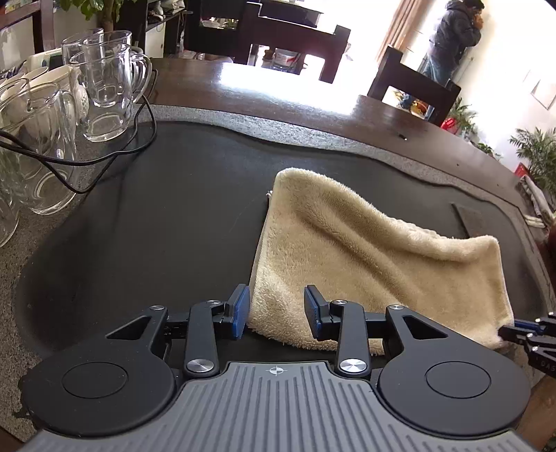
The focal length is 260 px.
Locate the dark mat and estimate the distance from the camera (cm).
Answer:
[167,223], 20.8 cm

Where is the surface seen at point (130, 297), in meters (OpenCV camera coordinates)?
(-0.107, 0.051, 0.163)

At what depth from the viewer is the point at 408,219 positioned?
0.957 feet

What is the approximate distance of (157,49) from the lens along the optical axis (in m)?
1.383

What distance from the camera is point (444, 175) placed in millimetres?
394

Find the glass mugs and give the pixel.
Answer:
[104, 83]

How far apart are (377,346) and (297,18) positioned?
2432mm

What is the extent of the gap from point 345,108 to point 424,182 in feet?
0.626

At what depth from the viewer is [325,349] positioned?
0.176m

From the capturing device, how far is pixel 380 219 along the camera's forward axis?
0.744 feet

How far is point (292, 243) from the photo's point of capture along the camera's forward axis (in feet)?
0.709

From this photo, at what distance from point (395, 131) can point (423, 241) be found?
28.7 cm

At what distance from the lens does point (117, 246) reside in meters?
0.183

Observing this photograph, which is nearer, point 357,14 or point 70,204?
point 70,204

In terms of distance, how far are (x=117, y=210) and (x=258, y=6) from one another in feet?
2.946

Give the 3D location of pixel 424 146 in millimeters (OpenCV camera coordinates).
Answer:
(289, -159, 432)

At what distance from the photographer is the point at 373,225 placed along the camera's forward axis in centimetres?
22.7

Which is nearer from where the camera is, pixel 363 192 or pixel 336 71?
pixel 363 192

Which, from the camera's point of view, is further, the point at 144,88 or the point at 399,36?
the point at 399,36
